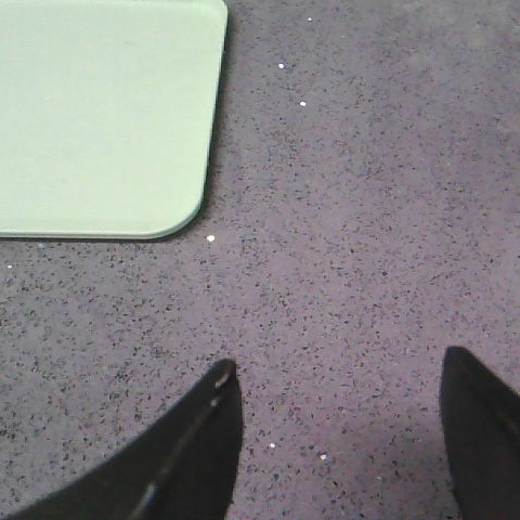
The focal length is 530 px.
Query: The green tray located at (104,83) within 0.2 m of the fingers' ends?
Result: No.
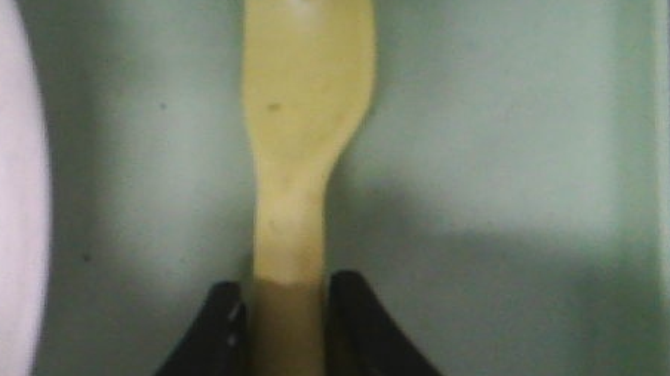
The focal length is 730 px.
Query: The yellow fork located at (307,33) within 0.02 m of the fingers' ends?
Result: No.
